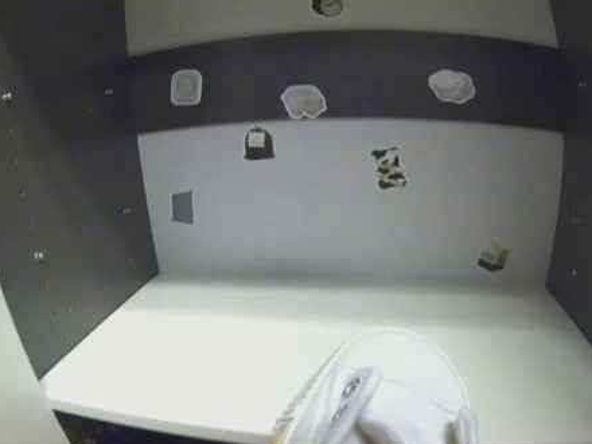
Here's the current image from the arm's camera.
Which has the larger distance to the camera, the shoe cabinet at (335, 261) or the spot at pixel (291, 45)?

the shoe cabinet at (335, 261)

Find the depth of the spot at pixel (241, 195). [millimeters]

about 496 mm

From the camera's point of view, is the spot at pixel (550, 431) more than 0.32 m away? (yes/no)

no

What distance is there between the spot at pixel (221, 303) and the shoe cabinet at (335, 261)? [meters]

about 0.149 m

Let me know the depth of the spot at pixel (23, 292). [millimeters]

about 293 mm

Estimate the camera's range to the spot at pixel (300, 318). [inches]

about 15.6 in

